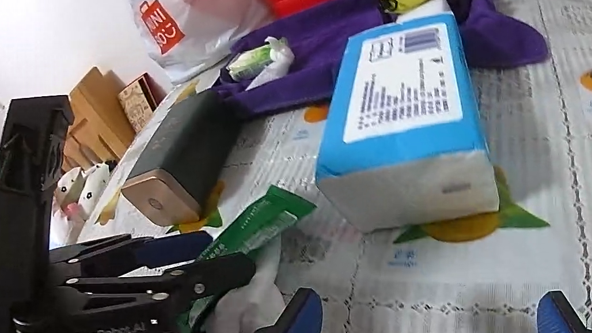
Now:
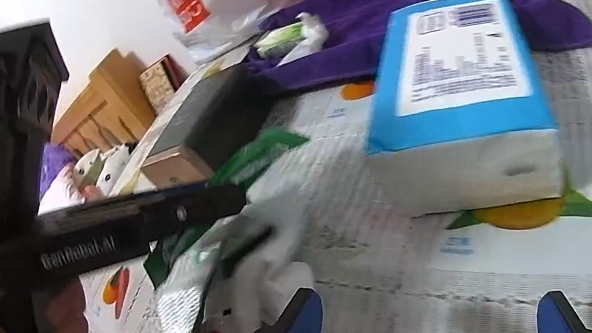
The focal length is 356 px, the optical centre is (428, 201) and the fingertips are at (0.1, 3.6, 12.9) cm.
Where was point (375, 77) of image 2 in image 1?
[330, 102]
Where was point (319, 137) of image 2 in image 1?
[284, 158]
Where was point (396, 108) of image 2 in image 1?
[344, 134]
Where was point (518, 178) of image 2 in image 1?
[456, 195]
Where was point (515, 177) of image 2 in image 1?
[453, 194]
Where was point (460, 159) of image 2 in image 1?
[401, 180]
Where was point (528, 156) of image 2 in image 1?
[463, 175]
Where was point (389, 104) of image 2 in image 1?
[338, 131]
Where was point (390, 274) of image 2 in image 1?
[344, 285]
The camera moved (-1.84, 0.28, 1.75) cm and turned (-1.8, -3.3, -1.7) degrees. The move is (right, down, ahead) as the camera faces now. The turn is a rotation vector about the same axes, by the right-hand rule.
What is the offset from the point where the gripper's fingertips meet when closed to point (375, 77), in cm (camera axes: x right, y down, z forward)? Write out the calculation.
Same point in image 1: (330, 102)
Lens distortion: too large to triangulate
Depth ≈ 30.2 cm
Right of the camera ≈ -4.8 cm
Down from the camera ≈ -11.1 cm
Offset = (right, down, depth) − fingertips = (-4.8, -11.1, 30.2) − (0.1, 3.6, 12.9) = (-4.9, -14.7, 17.3) cm
Between the fingers? no
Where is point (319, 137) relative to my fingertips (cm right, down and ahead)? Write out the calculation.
Same point in image 1: (284, 158)
Lens distortion: too large to triangulate
Depth ≈ 27.5 cm
Right of the camera ≈ -8.8 cm
Down from the camera ≈ -5.2 cm
Offset = (right, down, depth) − fingertips = (-8.8, -5.2, 27.5) − (0.1, 3.6, 12.9) = (-8.9, -8.8, 14.6) cm
Between the fingers? no
